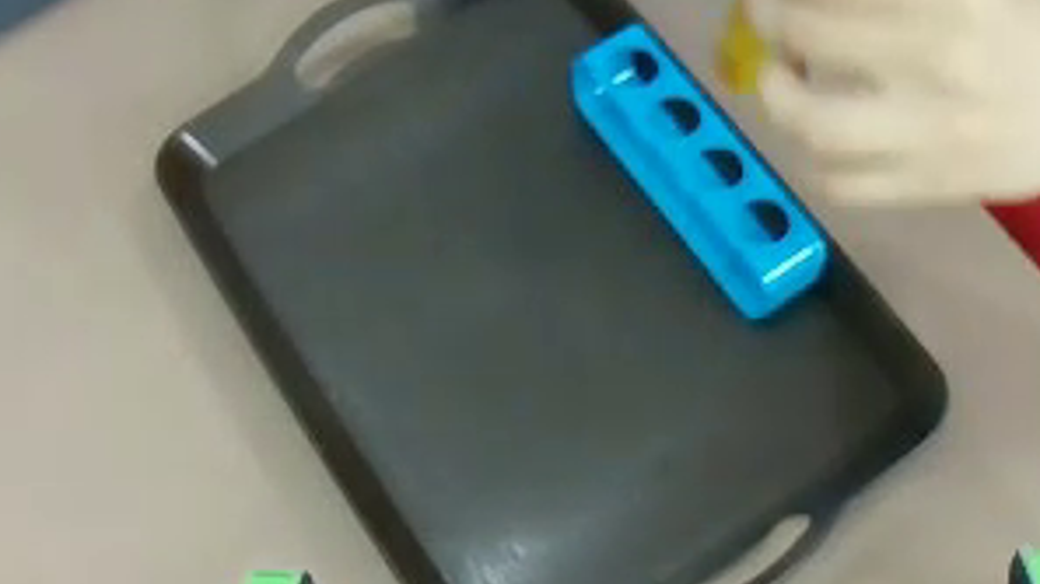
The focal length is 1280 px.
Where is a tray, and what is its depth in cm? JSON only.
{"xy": [586, 459], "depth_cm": 64.9}
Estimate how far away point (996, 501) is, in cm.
64.2
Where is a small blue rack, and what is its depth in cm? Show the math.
Location: (649, 110)
Endpoints: (600, 48), (800, 296)
Span in pixels = √((800 - 600)² + (296 - 48)²) = 319 px
Physical span ≈ 17.3 cm
Depth = focal length × physical span / span in pixels = 1280 × 17.3 / 319 = 69.4 cm
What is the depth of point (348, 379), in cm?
66.7
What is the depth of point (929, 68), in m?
0.41
